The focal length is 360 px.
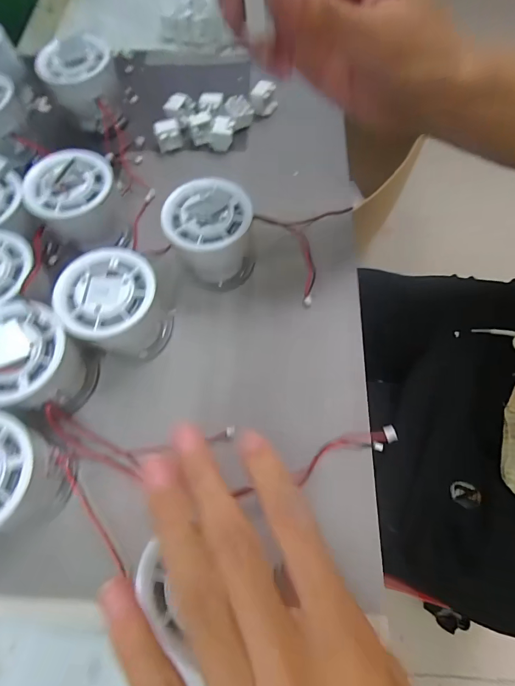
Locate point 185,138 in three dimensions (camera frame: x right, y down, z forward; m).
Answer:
(-0.066, -0.187, 0.326)

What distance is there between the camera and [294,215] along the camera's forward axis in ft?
1.312

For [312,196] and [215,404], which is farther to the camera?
[312,196]

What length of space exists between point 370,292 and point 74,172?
42.5 cm

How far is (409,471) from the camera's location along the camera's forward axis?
38.9 cm

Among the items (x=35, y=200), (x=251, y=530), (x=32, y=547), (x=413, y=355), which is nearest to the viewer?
(x=251, y=530)

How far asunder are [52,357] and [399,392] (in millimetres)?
386

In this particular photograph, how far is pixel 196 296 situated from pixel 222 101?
0.191m

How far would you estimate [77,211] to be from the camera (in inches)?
9.22

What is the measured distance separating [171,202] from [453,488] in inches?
13.99

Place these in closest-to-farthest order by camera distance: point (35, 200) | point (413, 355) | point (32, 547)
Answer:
1. point (32, 547)
2. point (35, 200)
3. point (413, 355)

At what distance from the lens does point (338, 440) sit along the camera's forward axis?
222 millimetres

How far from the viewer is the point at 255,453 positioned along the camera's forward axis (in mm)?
156

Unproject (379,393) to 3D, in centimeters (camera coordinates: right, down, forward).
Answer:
(15.6, 6.5, 45.6)

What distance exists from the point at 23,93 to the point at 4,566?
1.332 feet

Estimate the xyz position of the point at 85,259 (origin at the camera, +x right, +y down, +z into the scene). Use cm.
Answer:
(-10.4, -5.1, 21.6)

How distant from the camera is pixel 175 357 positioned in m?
0.251

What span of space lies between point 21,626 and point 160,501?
0.140 metres

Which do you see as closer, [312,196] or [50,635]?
[50,635]

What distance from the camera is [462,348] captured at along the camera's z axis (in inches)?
16.97

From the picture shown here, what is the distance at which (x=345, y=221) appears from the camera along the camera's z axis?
281 millimetres

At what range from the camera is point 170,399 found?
240 millimetres

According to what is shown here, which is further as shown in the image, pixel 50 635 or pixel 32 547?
pixel 32 547
